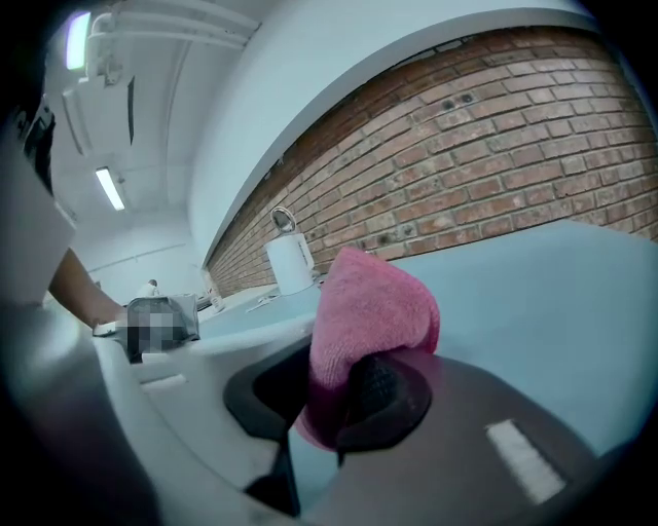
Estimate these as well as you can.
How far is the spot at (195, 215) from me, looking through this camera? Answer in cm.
Roughly 207.9 cm

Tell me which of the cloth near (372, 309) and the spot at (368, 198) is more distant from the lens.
The spot at (368, 198)

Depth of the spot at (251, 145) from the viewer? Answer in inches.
Roughly 27.2 in

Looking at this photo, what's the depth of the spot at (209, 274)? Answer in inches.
Roughly 119.3 in

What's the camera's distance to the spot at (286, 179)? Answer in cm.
Roughly 78.2 cm

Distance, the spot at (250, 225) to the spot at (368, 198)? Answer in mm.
Roughly 998 mm

